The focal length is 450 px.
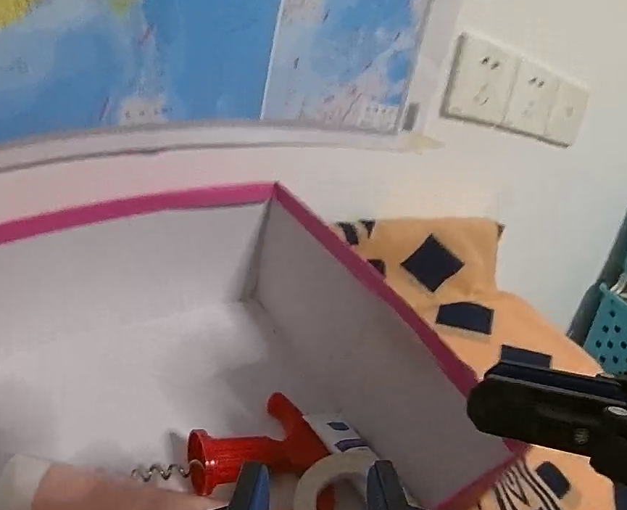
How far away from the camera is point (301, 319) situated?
311 mm

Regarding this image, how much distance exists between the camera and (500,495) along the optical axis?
0.245 meters

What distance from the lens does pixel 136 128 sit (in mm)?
286

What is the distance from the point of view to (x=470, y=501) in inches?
6.14

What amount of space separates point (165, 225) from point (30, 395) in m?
0.146

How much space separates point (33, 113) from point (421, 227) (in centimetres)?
35.4

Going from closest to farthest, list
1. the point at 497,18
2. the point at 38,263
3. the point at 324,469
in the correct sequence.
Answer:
the point at 324,469, the point at 38,263, the point at 497,18

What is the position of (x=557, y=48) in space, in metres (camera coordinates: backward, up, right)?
(-0.422, 0.255, 0.270)

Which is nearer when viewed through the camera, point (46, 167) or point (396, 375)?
point (396, 375)

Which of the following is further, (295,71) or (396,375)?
(295,71)

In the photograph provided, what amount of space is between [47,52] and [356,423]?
313 mm

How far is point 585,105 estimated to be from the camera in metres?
0.492

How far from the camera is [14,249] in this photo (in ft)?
0.761

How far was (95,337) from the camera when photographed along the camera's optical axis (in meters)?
0.295

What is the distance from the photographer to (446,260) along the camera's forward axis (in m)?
0.458

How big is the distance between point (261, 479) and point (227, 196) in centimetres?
22.6

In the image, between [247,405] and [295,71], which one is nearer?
[247,405]

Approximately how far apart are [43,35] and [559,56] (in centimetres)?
49.9

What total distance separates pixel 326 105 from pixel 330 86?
1.6 cm

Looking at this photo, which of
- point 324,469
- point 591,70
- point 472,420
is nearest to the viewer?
point 472,420

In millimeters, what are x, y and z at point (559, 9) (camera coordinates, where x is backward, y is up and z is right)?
(-394, 295, 264)

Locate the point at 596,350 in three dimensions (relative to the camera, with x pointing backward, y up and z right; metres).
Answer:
(-0.793, -0.169, 0.597)

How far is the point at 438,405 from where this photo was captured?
207mm
